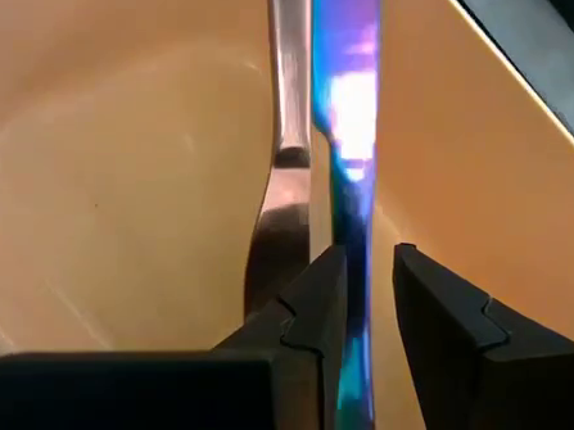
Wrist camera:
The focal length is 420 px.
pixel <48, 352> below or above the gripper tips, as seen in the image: Below.
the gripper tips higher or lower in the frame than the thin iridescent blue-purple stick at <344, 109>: Lower.
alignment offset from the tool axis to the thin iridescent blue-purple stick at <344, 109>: 0.01 m left / 0.04 m up.
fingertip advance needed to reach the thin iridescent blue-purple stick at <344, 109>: 0.01 m.
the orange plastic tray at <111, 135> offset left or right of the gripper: 0.09 m left.
